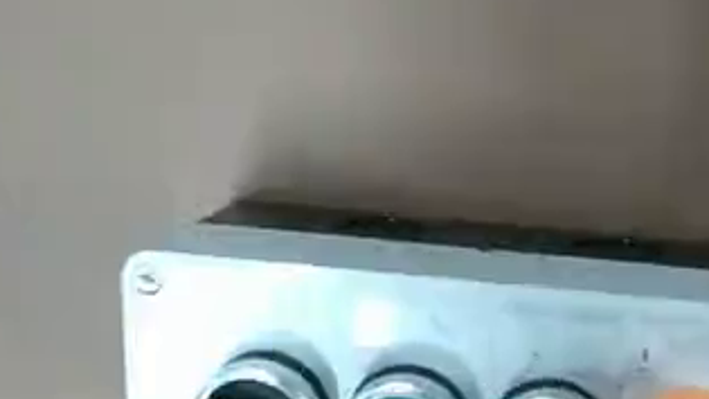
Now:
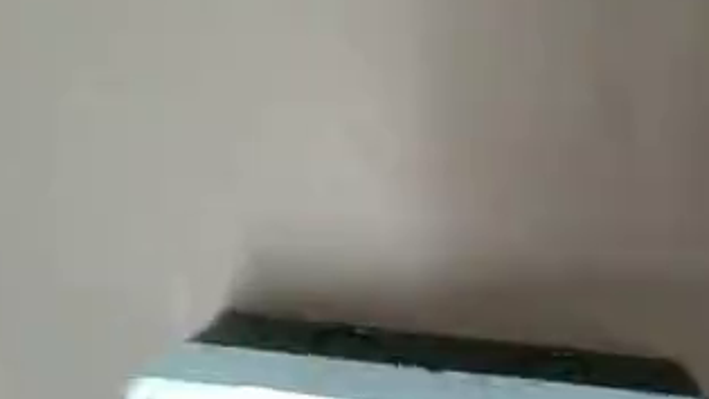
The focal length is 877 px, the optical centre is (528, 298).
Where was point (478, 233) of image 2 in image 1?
[530, 95]
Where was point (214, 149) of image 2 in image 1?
[218, 3]
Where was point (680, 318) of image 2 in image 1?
out of view
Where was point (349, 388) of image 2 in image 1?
[386, 263]
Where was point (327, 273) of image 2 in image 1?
[353, 150]
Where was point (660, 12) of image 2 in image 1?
out of view
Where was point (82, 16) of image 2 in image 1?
out of view
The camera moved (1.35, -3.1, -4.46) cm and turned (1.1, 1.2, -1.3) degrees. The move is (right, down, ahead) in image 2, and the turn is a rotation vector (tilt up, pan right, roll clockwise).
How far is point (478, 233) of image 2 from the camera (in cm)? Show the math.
Match in image 1: (530, 95)
Lens distortion: small
With the camera's turn undone = (530, 95) rotated by (-1.1, -1.2, 1.3) degrees = (516, 113)
Shift in y = 113 - 233 = -120 px
Pixels from centre = 113 - 298 = -185 px
Depth = (focal length * move down - pixels from centre * move ahead) / shift = (877 * (-3.1) - (-185) * (-4.46)) / (-120) = (-2718.7 - 825.1) / (-120) = -3543.8 / (-120) = 29.5 cm
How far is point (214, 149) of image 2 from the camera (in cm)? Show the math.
Match in image 1: (218, 3)
Lens distortion: small
With the camera's turn undone = (218, 3) rotated by (-1.1, -1.2, 1.3) degrees = (206, 12)
Shift in y = 12 - 149 = -137 px
Pixels from centre = 12 - 298 = -286 px
Depth = (focal length * move down - pixels from centre * move ahead) / shift = (877 * (-3.1) - (-286) * (-4.46)) / (-137) = (-2718.7 - 1275.56) / (-137) = -3994.26 / (-137) = 29.2 cm
